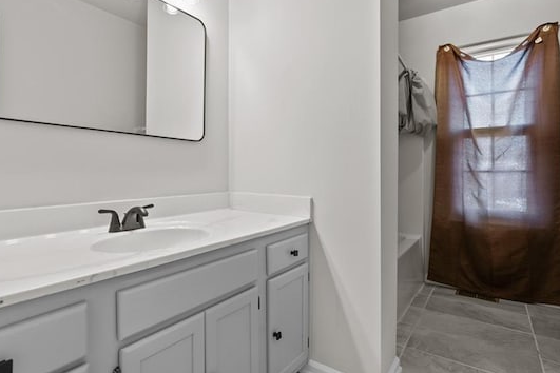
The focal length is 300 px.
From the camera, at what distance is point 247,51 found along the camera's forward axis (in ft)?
5.77

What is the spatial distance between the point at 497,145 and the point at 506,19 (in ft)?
3.48

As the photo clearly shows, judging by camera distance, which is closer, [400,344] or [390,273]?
[390,273]

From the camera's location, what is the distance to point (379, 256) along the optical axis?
4.48ft

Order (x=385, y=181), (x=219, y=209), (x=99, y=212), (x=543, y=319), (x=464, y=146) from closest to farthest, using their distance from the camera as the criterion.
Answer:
(x=99, y=212)
(x=385, y=181)
(x=219, y=209)
(x=543, y=319)
(x=464, y=146)

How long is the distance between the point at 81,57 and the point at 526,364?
2680 mm

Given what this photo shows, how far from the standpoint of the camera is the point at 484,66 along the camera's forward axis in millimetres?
2647

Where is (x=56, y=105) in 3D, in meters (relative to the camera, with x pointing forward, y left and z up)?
(1.08, 0.86, 0.31)

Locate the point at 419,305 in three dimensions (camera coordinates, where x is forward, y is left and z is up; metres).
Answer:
(2.49, -1.09, -0.93)

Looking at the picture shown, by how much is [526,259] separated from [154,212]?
2842 mm

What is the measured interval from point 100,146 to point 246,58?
3.22 feet

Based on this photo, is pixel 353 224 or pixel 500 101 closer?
pixel 353 224

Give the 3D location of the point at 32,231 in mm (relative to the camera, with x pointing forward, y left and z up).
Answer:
(1016, 886, -160)

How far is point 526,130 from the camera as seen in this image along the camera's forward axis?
2.52 m

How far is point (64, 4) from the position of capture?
43.3 inches

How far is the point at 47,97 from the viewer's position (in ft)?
3.47

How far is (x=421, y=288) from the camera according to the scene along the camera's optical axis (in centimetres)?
283

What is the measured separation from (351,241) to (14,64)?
59.4 inches

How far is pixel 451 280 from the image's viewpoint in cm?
282

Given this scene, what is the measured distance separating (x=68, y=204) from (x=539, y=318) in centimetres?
303

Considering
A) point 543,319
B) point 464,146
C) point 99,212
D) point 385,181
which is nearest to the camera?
point 99,212

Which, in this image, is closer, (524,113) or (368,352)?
(368,352)

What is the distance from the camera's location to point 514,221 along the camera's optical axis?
2.59 meters
